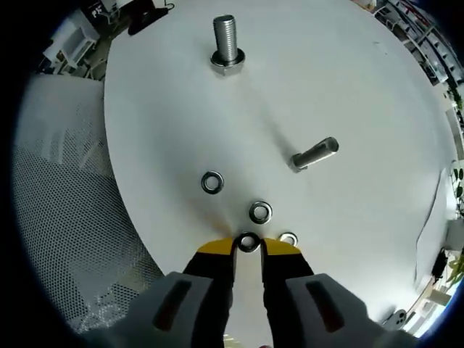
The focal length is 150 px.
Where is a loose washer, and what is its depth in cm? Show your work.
Pixel: (212, 182)
Opposite edges: (212, 171), (212, 193)
Apparent size = 193 - 171 = 22 px
Real size ≈ 1.9 cm
Depth = focal length · real size / apparent size = 150 · 1.9 / 22 = 13.0 cm
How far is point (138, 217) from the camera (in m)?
0.13
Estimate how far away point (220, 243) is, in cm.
9.5
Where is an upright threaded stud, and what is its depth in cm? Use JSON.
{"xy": [227, 42], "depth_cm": 10.0}
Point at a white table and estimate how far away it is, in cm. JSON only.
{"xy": [362, 109], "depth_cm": 13.7}
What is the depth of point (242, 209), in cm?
12.6
